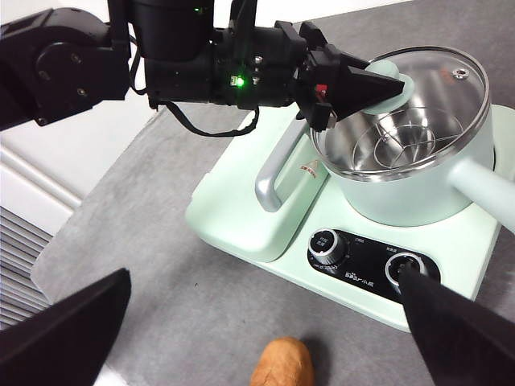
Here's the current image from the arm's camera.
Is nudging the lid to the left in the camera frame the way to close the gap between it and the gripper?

yes

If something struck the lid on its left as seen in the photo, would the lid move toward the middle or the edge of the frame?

the edge

